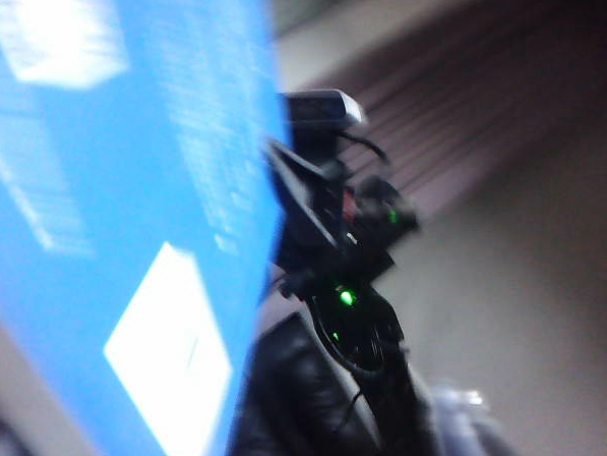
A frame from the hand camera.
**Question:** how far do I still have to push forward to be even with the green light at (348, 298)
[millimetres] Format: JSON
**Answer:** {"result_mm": 247}

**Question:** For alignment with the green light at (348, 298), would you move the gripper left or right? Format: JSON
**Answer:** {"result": "right"}

